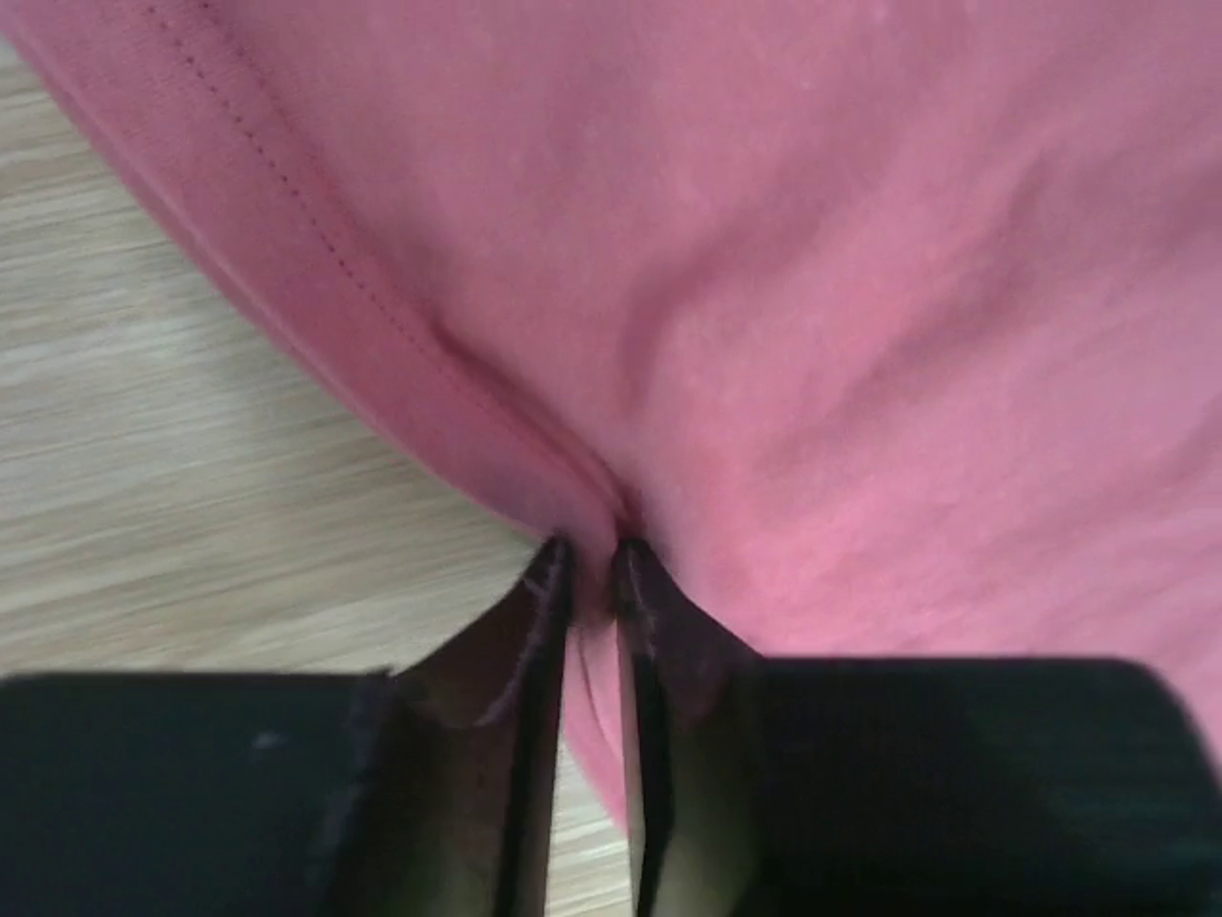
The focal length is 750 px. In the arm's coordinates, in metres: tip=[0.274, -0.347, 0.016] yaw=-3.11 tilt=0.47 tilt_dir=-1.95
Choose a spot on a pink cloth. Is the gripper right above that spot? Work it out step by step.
Pink cloth: at (825, 295)
Going straight down, the gripper lands at: (595, 554)
Offset right in the picture ≈ 0.042 m
Offset up in the picture ≈ 0.050 m
Picture right, in the arm's axes = (cos(yaw), sin(yaw)) = (cos(-3.11), sin(-3.11)) = (-1.000, -0.032)
Picture up, in the arm's axes = (-sin(yaw), cos(yaw)) = (0.032, -1.000)
Move = offset right × picture right + offset up × picture up = 0.042 × (-1.000, -0.032) + 0.050 × (0.032, -1.000) = (-0.040, -0.051) m
Target = tip + move = (0.274, -0.347) + (-0.040, -0.051) = (0.234, -0.398) m
Length of the move = √((-0.040)² + (-0.051)²) = 0.065 m
Lined up (within 0.02 m)? 0.065 ≥ 0.02, so no
